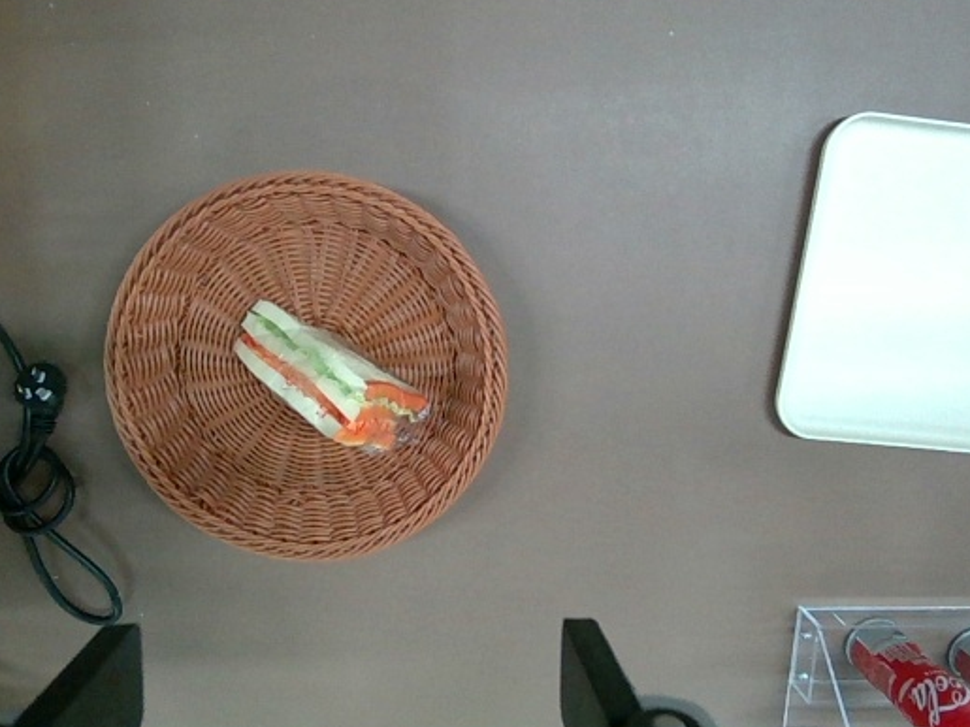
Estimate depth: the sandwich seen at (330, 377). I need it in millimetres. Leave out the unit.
478
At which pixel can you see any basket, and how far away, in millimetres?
(187, 447), 567 millimetres
